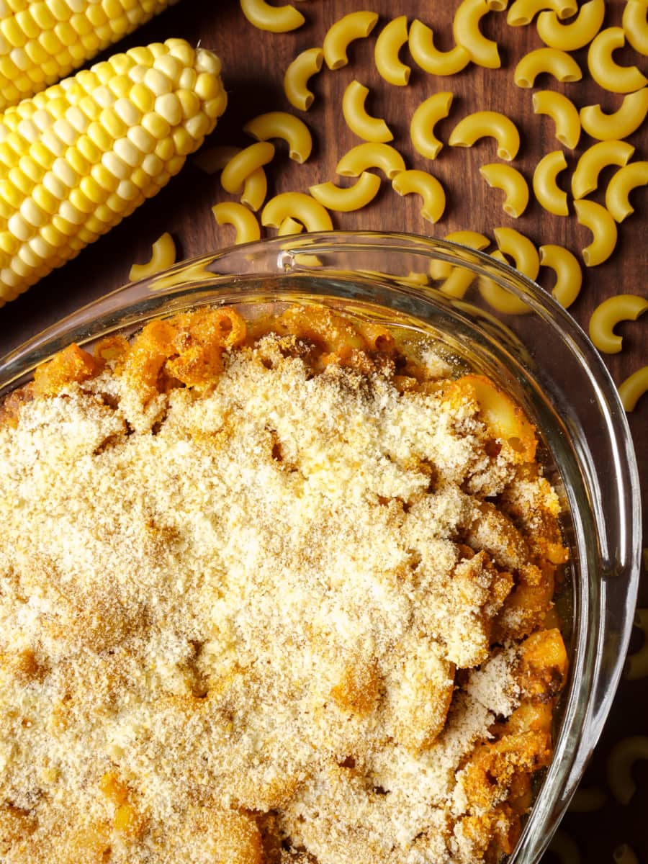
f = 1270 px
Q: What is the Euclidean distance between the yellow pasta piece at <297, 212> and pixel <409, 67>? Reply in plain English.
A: The distance is about 6.2 cm.
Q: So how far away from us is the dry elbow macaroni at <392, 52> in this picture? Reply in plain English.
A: I'd say 42.3 cm.
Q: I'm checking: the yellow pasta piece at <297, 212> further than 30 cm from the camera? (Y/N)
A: Y
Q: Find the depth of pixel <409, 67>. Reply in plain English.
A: Close to 42.7 cm.
